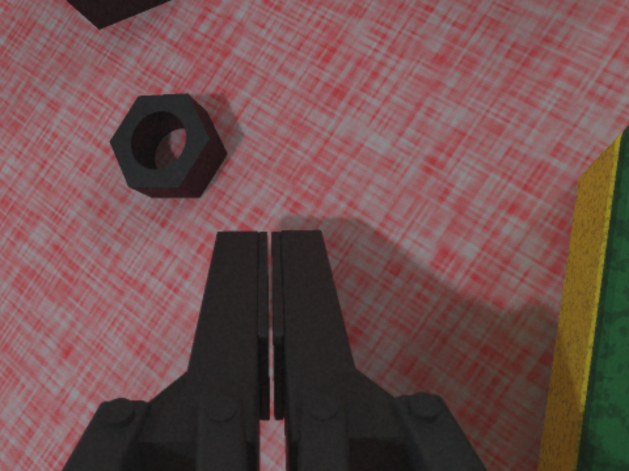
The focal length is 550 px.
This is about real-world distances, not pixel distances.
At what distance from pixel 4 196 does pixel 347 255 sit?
0.364 ft

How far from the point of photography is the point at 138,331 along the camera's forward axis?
0.497ft

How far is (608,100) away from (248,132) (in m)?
0.090

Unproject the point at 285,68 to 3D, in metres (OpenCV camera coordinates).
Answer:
(-0.008, -0.047, 0.155)

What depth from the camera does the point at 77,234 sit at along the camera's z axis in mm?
161

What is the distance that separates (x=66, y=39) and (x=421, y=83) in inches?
4.47

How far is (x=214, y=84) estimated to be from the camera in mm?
159

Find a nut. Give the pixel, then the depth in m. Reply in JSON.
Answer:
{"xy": [146, 141], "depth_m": 0.153}

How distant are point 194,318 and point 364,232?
5.2 cm

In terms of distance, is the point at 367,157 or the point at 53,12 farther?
the point at 53,12

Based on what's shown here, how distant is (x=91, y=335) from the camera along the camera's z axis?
0.507 ft

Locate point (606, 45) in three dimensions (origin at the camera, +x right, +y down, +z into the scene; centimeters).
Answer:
(7.0, -4.6, 13.8)

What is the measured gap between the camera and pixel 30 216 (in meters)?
0.165

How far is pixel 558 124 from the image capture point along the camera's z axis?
137 millimetres

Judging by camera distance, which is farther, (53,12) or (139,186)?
(53,12)

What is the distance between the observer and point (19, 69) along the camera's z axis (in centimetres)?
17.5

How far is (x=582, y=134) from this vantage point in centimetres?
13.6

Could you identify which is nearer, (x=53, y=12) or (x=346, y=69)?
(x=346, y=69)
